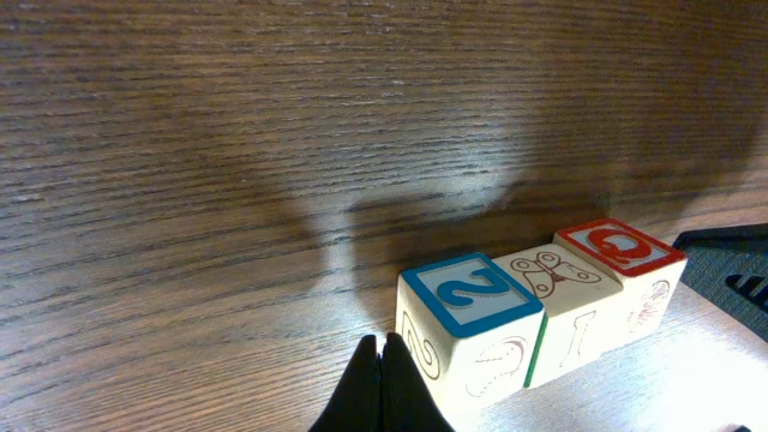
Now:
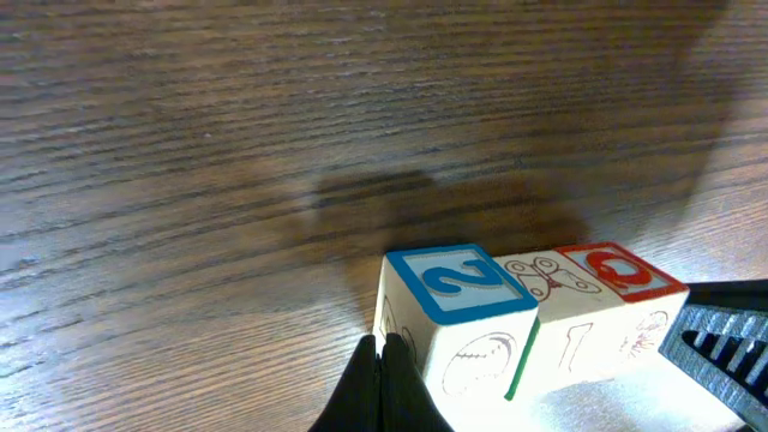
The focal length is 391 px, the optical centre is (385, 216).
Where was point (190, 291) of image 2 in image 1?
[211, 317]
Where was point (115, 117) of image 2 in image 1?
[165, 163]
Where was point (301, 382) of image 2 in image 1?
[302, 403]
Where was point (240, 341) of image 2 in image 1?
[250, 364]
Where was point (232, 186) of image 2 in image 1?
[259, 225]
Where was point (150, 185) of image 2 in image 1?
[188, 222]
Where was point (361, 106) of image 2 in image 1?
[378, 158]
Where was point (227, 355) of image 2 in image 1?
[237, 377]
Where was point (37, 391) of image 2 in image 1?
[59, 409]
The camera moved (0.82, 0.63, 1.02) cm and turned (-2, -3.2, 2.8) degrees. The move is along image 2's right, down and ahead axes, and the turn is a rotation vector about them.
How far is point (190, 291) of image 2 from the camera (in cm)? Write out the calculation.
In image 1: (211, 317)
Lens distortion: small
Without the rotation = (211, 317) rotated by (2, 3.2, -2.8) degrees = (243, 308)
Shift in x = 243 - 190 = 53 px
Pixels from centre = 243 - 385 = -142 px
Depth = (focal length * move right - pixels from centre * move ahead) / shift = (391 * 0.82 - (-142) * 1.02) / 53 = (320.62 - (-144.84)) / 53 = 465.46 / 53 = 8.8 cm
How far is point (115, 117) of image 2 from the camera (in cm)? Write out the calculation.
In image 1: (165, 163)
Lens distortion: small
Without the rotation = (165, 163) rotated by (2, 3.2, -2.8) degrees = (189, 161)
Shift in x = 189 - 115 = 74 px
Pixels from centre = 189 - 385 = -196 px
Depth = (focal length * move right - pixels from centre * move ahead) / shift = (391 * 0.82 - (-196) * 1.02) / 74 = (320.62 - (-199.92)) / 74 = 520.54 / 74 = 7.0 cm
